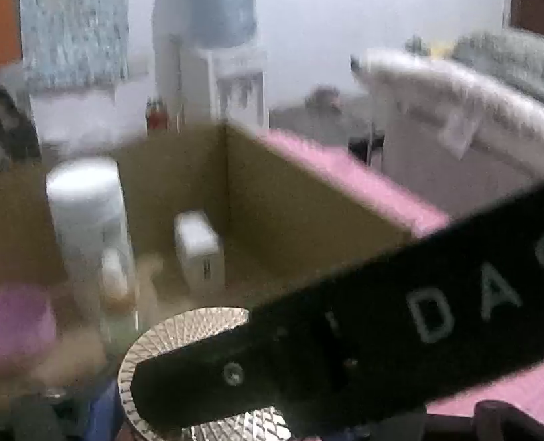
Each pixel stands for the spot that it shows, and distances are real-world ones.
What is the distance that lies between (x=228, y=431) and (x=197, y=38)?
179.1 cm

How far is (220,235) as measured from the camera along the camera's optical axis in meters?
0.45

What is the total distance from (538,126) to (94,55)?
1.54 m

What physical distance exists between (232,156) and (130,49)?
60.34 inches

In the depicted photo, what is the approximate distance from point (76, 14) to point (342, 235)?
1.63m

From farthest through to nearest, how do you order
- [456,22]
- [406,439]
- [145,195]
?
[456,22] → [145,195] → [406,439]

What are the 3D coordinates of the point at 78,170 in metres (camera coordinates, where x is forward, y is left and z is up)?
(0.330, 0.134, 0.036)

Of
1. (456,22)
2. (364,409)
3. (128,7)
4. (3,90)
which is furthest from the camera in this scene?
(456,22)

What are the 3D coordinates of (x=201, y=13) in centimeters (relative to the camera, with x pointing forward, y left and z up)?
(166.8, 23.6, 73.9)

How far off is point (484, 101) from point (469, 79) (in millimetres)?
47

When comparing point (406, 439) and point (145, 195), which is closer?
point (406, 439)

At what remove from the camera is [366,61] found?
84.0 cm

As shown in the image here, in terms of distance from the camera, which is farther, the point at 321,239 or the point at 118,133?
the point at 118,133

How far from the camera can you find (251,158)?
398mm

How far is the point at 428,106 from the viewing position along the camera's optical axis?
2.478 ft

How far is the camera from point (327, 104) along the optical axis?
2184 millimetres

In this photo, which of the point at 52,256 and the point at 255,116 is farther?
the point at 255,116

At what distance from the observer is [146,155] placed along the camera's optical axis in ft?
1.26

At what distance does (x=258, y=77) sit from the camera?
6.009 feet

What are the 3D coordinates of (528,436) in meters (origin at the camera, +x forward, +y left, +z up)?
(0.080, -0.050, -0.039)

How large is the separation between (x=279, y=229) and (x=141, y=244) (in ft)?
0.39

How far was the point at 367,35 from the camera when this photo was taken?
226.2 centimetres

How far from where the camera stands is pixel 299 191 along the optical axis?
1.171 feet
